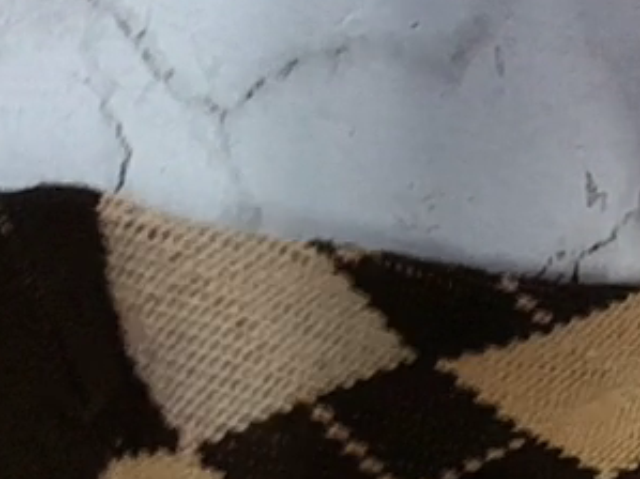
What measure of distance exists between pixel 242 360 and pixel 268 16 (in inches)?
2.09

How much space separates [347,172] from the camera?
109 millimetres

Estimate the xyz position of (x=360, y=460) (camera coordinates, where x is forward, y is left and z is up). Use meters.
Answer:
(0.095, -0.005, -0.030)

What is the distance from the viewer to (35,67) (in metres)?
0.11

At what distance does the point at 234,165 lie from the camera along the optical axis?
108 mm

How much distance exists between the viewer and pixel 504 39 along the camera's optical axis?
113 mm

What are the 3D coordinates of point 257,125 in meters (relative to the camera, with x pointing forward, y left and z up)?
(0.108, 0.010, 0.017)

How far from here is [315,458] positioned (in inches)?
3.69

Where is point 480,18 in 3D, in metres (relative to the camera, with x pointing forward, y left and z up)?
(0.113, -0.026, 0.037)

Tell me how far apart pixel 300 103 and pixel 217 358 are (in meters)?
0.04

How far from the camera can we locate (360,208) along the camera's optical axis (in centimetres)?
10.9

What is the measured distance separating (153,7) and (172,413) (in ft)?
0.20

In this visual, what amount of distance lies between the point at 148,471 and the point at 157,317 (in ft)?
0.07

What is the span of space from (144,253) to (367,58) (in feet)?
0.15

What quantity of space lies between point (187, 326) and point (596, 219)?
0.07 metres

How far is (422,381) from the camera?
0.322 feet

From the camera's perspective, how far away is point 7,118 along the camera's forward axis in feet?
0.34

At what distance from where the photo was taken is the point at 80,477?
9.2 cm
